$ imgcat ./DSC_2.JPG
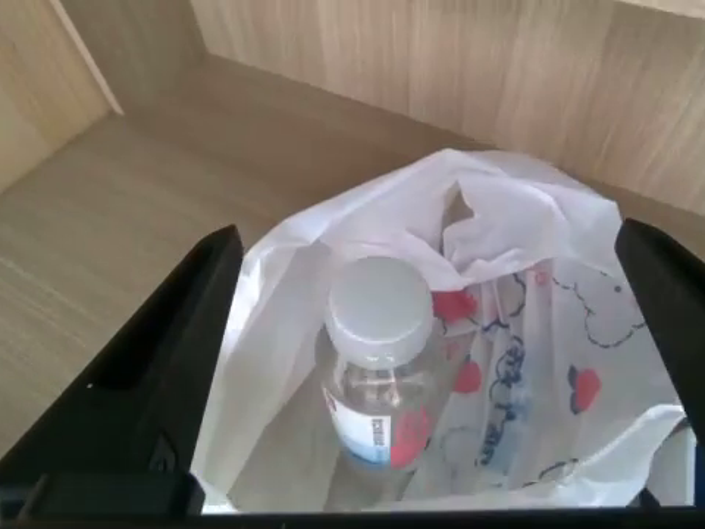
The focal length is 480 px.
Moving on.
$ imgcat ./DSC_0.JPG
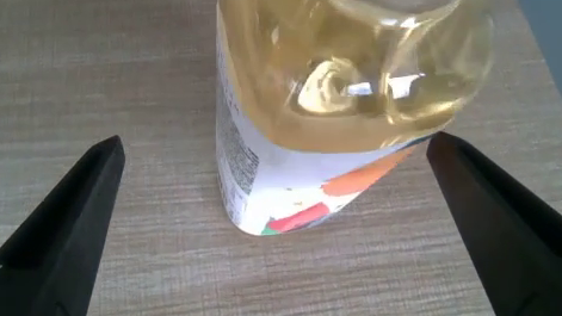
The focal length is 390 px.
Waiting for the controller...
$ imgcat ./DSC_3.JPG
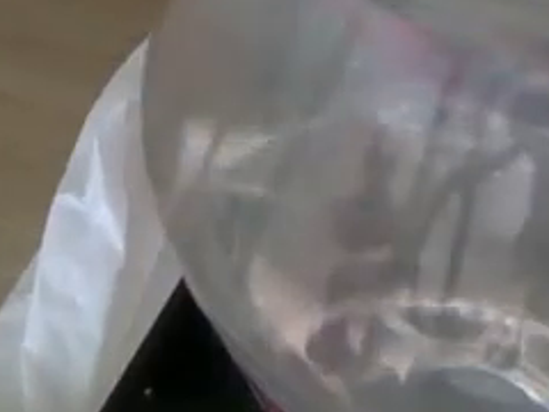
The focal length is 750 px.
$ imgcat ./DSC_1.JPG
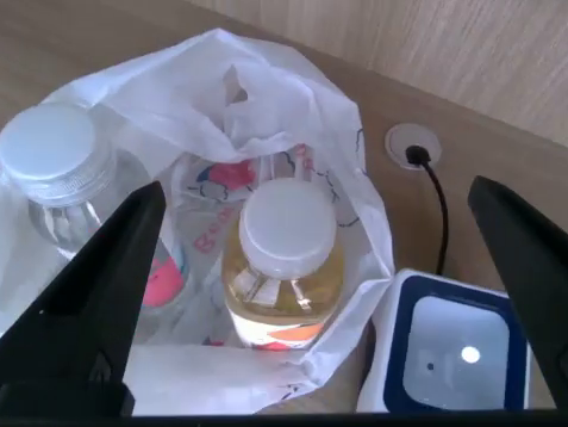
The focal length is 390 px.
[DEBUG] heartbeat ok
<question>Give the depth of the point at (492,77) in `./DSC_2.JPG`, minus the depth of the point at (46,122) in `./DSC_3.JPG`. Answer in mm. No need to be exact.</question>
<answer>76 mm.</answer>
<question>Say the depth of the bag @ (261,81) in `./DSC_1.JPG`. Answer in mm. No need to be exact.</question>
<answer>290 mm.</answer>
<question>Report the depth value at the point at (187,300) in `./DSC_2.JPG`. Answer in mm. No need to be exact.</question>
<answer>92 mm.</answer>
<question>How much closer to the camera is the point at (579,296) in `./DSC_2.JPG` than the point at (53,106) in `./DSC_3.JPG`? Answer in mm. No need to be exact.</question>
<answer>52 mm.</answer>
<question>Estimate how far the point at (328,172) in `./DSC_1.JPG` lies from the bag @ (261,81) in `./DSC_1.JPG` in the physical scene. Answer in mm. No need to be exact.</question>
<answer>85 mm.</answer>
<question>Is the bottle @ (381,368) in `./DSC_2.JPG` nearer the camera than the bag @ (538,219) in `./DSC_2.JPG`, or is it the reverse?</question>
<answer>The bottle.</answer>
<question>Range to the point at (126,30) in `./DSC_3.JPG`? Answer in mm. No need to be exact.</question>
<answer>362 mm.</answer>
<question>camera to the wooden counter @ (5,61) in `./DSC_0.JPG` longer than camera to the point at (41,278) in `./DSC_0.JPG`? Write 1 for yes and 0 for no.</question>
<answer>1</answer>
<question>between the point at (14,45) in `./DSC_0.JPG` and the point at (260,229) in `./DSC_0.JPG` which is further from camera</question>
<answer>The point at (14,45) in `./DSC_0.JPG`.</answer>
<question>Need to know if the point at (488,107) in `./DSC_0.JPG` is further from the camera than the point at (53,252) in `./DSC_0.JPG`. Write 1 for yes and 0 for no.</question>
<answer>1</answer>
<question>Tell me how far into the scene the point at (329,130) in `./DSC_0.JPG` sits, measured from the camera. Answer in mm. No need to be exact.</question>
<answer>80 mm.</answer>
